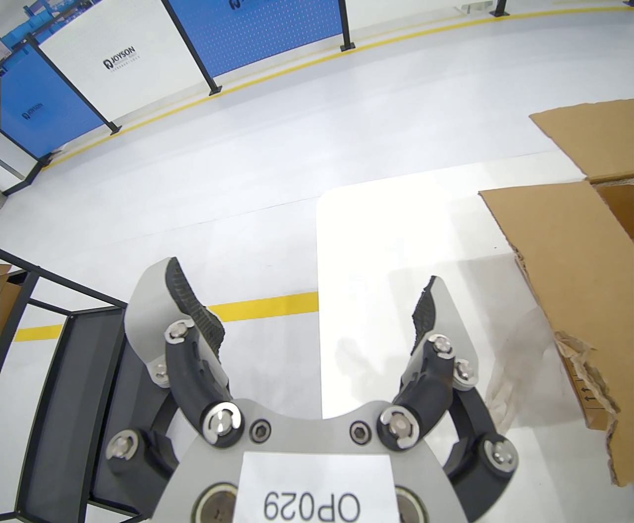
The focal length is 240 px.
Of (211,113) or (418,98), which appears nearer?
(418,98)

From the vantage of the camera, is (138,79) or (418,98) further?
(138,79)

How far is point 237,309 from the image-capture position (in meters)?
1.174

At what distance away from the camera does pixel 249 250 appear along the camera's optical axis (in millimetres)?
1310

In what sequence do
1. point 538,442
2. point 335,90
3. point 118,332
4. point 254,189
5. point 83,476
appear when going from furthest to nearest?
point 335,90
point 254,189
point 118,332
point 83,476
point 538,442

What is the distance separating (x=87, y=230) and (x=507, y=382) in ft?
8.275

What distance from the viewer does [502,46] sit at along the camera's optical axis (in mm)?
1635

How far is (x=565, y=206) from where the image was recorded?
0.236m

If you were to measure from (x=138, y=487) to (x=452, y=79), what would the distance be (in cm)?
232.3

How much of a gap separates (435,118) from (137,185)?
224.6cm

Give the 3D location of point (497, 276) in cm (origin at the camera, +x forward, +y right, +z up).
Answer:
(34.2, 28.3, -1.3)

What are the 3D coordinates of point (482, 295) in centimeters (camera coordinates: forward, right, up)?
(33.5, 25.4, -4.1)

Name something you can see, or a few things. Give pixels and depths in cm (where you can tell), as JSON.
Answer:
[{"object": "clear crinkly scrap", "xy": [515, 367]}, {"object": "black rack", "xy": [73, 371], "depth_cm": 80.0}]

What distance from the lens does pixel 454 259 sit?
1.211 feet

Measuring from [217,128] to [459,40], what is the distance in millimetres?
2153

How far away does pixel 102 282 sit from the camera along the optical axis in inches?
57.98

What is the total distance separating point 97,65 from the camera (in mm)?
2002

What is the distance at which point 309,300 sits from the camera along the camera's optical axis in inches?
43.52
